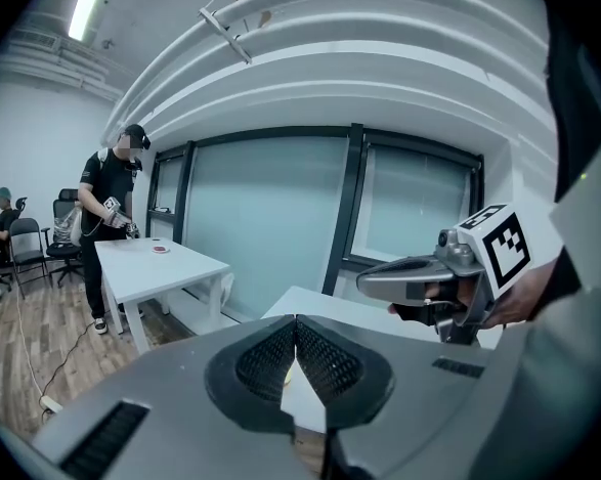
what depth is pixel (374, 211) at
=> Approximately 0.945 metres.
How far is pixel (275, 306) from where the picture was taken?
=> Approximately 0.601 metres.
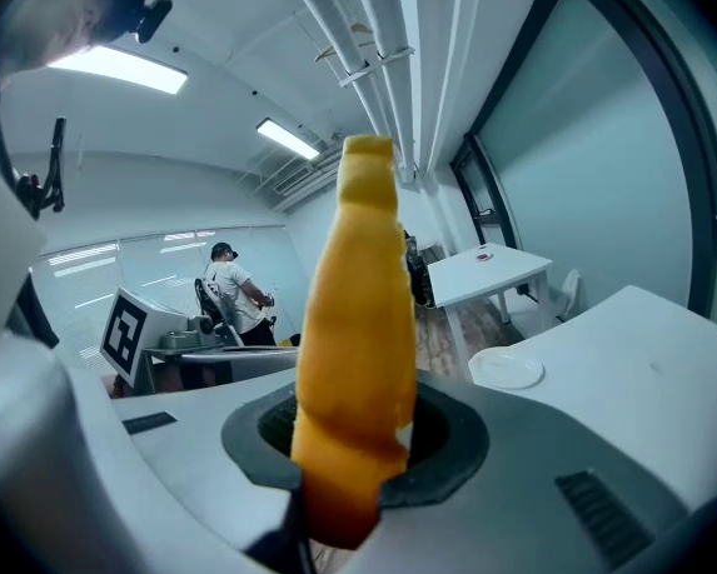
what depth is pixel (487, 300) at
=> Approximately 2.046 metres.
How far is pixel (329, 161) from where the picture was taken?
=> Approximately 3.258 metres.
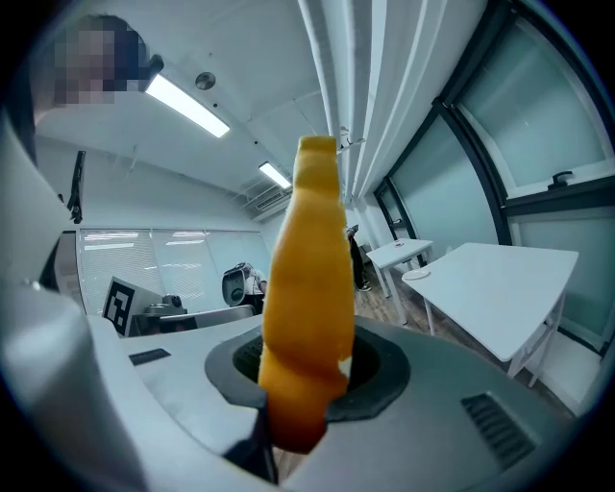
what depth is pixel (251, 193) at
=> Approximately 4.024 metres.
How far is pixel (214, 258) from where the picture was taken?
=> Approximately 2.746 metres.
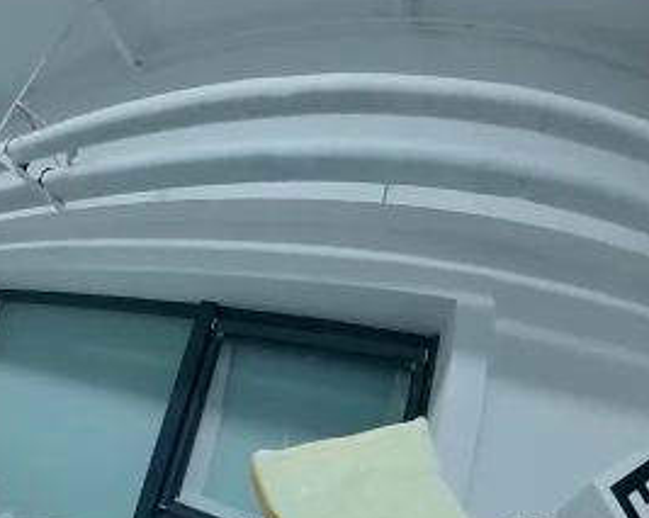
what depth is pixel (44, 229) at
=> Approximately 1.549 metres.
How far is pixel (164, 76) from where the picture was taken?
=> Approximately 1.968 metres.
